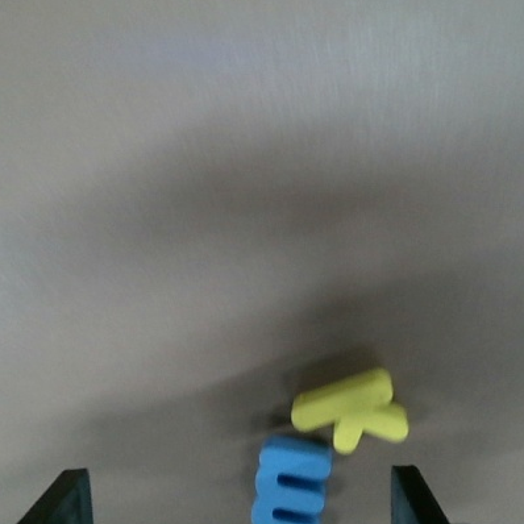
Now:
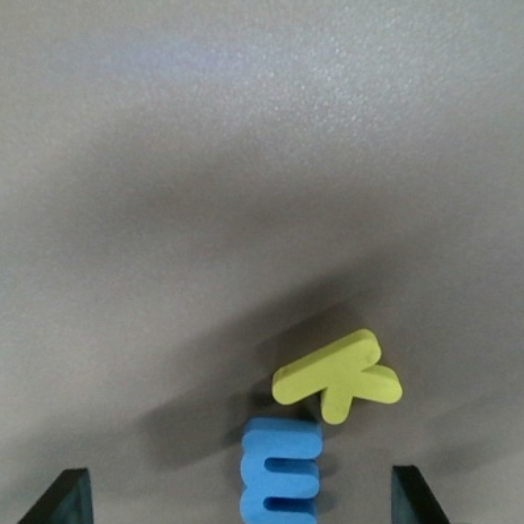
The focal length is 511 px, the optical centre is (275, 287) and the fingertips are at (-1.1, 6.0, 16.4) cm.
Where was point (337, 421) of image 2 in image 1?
[347, 450]
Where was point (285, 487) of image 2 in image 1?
[293, 501]
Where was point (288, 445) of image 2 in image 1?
[299, 465]
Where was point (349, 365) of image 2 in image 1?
[362, 403]
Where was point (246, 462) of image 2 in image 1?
[261, 475]
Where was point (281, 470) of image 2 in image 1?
[291, 486]
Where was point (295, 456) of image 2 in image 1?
[305, 475]
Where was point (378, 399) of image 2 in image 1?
[387, 435]
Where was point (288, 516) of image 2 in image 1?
out of view
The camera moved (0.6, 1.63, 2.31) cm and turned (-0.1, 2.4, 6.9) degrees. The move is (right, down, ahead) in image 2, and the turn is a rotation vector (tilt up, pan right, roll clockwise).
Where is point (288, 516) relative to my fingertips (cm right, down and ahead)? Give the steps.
In image 1: out of view, so can't triangulate
Depth ~ 15.9 cm
Right of the camera = (x - centre x) * depth / focal length = (288 - 275) * 15.9 / 511 = 0.4 cm
Down from the camera = (y - centre y) * depth / focal length = (516 - 287) * 15.9 / 511 = 7.1 cm
From the fingertips = (right, down, depth) - fingertips = (0.4, 7.1, 15.9) - (-1.1, 6.0, 16.4) = (1.5, 1.1, -0.5) cm
Between the fingers? maybe
